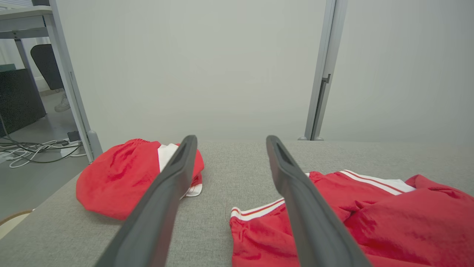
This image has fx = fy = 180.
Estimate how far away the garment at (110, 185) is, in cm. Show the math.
Physical span ≈ 13.8 cm
Endpoints: (92, 211), (145, 140)
Span in the image = sqrt((145 - 92)^2 + (211 - 140)^2) = 89 px
Distance from the camera = focal length * physical span / span in the image = 180 * 13.8 / 89 = 27.9 cm
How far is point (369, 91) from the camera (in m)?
0.68
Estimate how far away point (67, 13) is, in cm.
62.2
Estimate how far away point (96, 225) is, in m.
0.24
